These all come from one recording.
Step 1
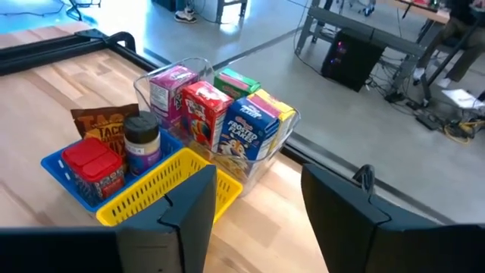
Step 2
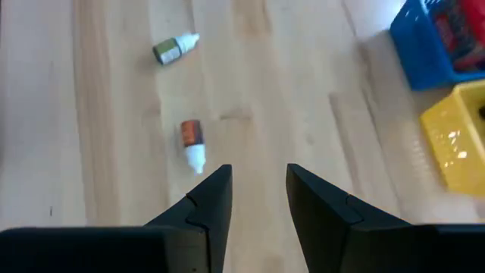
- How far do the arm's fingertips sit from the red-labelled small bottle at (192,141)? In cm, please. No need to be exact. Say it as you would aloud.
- Twelve centimetres
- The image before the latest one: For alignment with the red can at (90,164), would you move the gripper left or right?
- Left
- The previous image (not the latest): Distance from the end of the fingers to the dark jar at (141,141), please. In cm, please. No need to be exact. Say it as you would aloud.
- Twenty-five centimetres
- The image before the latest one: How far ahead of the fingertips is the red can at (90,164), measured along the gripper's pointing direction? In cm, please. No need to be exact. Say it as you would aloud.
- Seventeen centimetres
